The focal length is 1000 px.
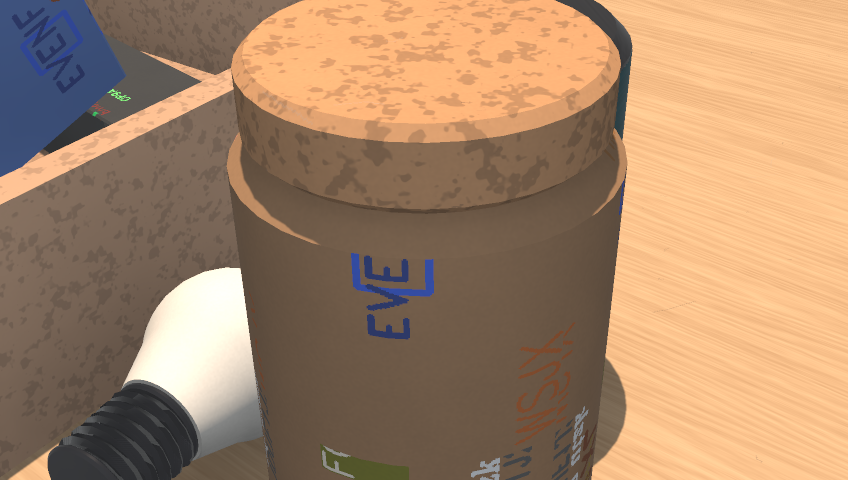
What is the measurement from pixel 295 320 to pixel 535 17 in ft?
0.22

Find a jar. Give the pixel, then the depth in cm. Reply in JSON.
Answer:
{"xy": [427, 236], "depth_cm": 15.0}

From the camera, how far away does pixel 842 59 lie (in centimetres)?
49.5

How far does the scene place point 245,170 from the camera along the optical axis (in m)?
0.17

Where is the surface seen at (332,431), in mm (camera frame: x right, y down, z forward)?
(-16, 33, 174)

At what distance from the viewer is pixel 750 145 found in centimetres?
42.1

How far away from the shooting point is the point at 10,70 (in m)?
0.28

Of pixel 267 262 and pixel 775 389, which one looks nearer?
pixel 267 262

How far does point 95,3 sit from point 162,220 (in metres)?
0.27

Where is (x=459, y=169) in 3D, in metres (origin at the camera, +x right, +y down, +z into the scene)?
(0.005, -0.010, 0.144)

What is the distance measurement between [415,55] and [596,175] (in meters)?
0.04

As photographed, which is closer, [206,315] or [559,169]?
[559,169]

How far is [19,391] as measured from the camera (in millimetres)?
265

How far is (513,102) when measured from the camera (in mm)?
147

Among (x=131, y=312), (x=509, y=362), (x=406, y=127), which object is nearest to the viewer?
(x=406, y=127)

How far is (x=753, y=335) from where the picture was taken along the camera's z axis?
0.32m

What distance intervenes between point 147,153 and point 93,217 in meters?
0.02

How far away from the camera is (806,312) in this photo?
12.81 inches
